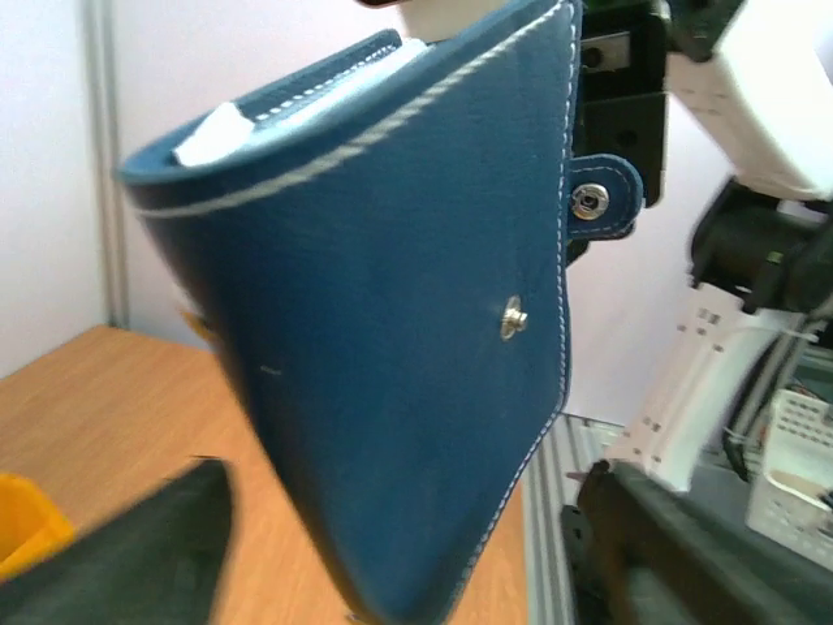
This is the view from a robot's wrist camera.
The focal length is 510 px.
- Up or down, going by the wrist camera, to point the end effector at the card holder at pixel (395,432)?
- up
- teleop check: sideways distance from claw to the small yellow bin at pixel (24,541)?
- 4.8 cm to the left
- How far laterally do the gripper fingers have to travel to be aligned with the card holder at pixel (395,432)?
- 0.3 cm to the left
